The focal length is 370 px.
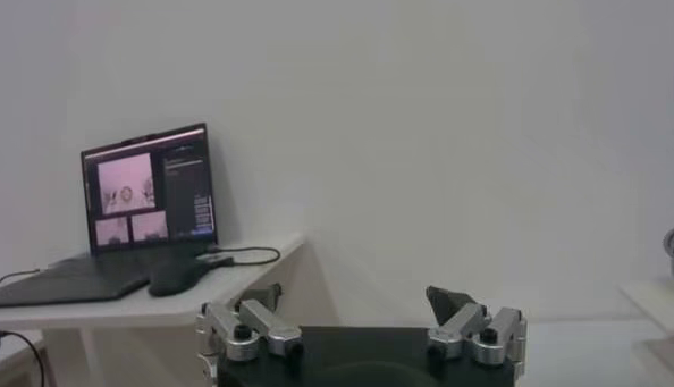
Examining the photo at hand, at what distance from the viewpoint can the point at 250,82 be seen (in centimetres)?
76.8

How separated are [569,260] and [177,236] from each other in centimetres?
75.7

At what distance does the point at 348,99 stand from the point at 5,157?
0.967 meters

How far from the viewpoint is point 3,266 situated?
3.464 ft

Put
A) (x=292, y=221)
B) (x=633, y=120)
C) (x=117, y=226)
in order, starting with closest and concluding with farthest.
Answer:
(x=633, y=120)
(x=292, y=221)
(x=117, y=226)

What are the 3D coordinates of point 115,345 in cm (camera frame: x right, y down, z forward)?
(-57.3, 39.2, 95.4)

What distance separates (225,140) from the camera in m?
0.799

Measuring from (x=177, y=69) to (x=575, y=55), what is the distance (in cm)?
76.6

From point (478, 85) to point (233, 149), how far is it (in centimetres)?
49.7

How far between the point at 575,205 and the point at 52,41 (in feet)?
3.919

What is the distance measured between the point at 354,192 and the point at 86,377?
0.833 m

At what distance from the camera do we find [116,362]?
0.960 m

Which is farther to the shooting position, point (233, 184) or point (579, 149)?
point (233, 184)

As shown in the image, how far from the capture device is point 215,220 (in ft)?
2.545

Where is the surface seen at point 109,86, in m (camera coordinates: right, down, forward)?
(-0.533, -0.250, 0.878)

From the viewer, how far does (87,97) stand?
0.901 meters

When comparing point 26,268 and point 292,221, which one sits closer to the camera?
point 292,221

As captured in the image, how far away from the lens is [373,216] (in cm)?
71.5

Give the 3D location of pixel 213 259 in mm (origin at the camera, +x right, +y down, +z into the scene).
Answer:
(-210, 112, 635)

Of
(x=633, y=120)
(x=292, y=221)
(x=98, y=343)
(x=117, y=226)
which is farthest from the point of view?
(x=98, y=343)

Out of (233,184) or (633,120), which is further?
(233,184)

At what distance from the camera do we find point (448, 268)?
2.228 feet

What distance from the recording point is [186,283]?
527 mm
